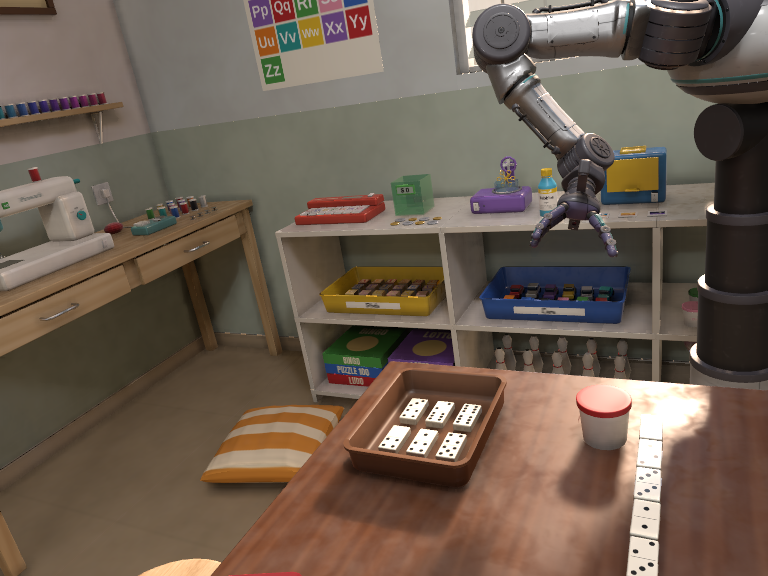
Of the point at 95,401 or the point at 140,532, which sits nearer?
the point at 140,532

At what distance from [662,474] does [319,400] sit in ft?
6.04

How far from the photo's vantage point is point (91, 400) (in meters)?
2.48

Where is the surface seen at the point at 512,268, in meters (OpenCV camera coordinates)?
(0.474, -0.072, 2.175)

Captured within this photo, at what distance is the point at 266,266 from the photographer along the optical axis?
275.8cm

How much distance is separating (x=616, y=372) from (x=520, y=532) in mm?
1462

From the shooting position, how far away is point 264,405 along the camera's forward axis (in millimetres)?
2429

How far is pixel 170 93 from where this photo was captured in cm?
260.8

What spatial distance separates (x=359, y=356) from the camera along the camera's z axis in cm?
227.8

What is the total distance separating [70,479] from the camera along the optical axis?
84.53 inches

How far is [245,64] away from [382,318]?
119.5 cm

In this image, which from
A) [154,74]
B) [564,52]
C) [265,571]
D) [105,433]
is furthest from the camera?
[154,74]

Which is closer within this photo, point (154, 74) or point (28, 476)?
point (28, 476)

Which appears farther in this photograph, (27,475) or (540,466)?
(27,475)

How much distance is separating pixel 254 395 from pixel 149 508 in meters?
0.69

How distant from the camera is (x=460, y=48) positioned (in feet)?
6.77

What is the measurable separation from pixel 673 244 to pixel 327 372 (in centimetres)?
135.8

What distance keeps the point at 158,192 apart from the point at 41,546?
5.176 ft

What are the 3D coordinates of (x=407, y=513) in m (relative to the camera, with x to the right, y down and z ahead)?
(0.027, 0.257, 0.671)

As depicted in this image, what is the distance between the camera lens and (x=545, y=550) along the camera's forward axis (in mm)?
592

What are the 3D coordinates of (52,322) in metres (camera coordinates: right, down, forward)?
(-1.011, 0.105, 1.797)

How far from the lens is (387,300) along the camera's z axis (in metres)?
2.10

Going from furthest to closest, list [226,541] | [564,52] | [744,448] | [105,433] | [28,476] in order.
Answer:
1. [105,433]
2. [28,476]
3. [226,541]
4. [564,52]
5. [744,448]
